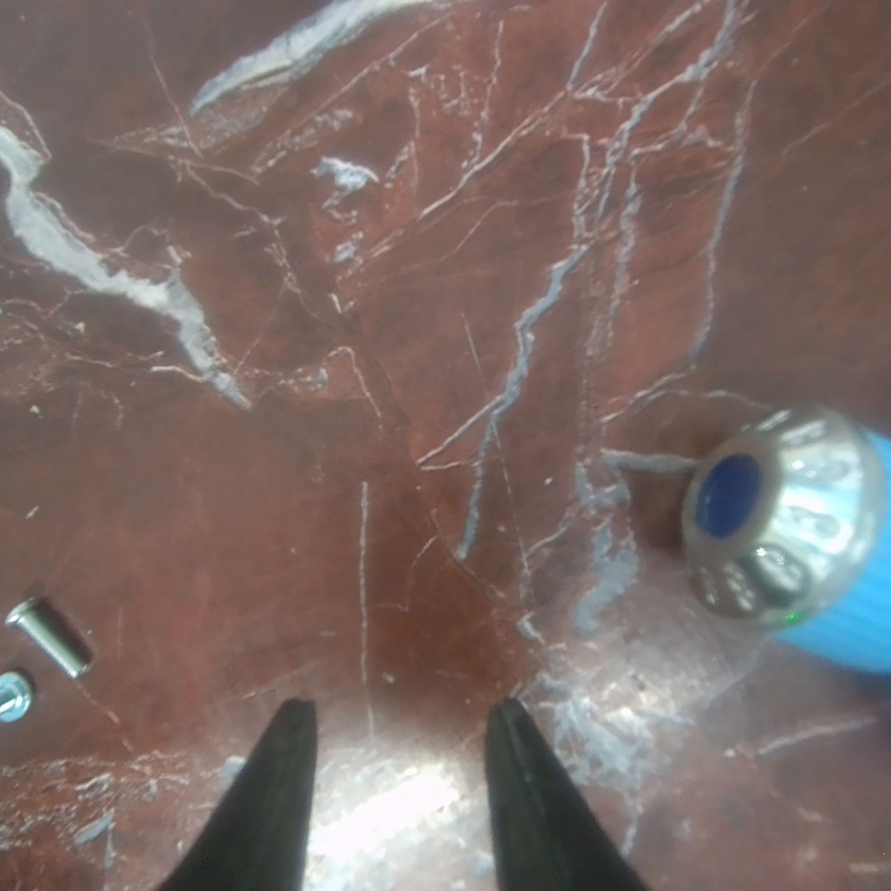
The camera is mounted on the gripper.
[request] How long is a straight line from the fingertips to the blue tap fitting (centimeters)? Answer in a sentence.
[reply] The distance from the fingertips to the blue tap fitting is 7.8 centimetres.
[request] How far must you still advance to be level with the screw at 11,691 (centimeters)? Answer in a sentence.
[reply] The gripper's remaining advance to be level with the screw at 11,691 is 2.5 centimetres.
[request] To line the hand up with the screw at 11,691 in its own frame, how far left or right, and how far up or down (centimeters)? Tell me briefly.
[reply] Move the gripper 10.1 centimetres left and 2.5 centimetres down.
